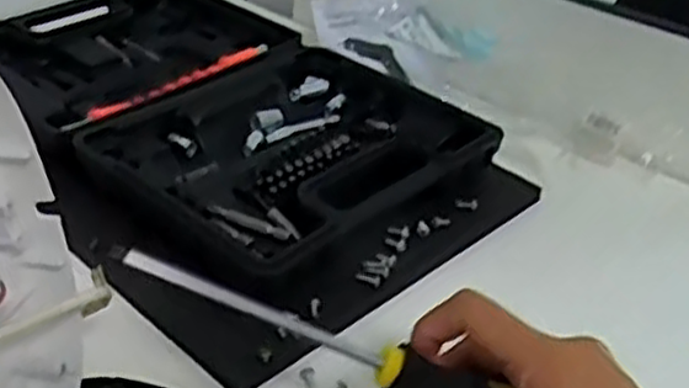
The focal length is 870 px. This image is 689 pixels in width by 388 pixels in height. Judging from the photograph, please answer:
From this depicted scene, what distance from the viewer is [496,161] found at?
1.857ft

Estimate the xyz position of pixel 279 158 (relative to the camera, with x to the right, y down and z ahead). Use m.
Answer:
(-0.036, -0.020, 0.488)

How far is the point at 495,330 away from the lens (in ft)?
1.11

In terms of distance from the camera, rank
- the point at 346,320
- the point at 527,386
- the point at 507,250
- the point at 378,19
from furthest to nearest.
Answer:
1. the point at 507,250
2. the point at 378,19
3. the point at 346,320
4. the point at 527,386

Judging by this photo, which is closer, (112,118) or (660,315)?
(112,118)

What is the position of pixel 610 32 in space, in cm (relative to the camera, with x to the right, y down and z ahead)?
(17.0, -10.3, 56.5)

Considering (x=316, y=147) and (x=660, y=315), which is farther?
(x=660, y=315)

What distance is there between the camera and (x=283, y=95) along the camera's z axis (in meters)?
0.58

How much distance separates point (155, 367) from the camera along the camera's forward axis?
16.25 inches

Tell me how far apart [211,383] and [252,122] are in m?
0.20

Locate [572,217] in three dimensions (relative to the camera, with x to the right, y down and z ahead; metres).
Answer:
(0.167, 0.017, 0.649)

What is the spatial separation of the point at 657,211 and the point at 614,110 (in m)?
0.08

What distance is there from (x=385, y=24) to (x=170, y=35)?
0.17 m

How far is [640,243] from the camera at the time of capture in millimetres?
627

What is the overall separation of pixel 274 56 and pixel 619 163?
0.804 feet

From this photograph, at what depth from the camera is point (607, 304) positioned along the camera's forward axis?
674 millimetres

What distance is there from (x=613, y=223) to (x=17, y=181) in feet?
1.45

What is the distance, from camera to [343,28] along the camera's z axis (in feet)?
2.14

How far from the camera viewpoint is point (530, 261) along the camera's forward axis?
69.7 centimetres

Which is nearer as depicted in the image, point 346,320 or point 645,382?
point 346,320

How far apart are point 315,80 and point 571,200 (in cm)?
20.4

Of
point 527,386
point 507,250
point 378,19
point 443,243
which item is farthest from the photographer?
point 507,250

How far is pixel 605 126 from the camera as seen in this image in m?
0.57
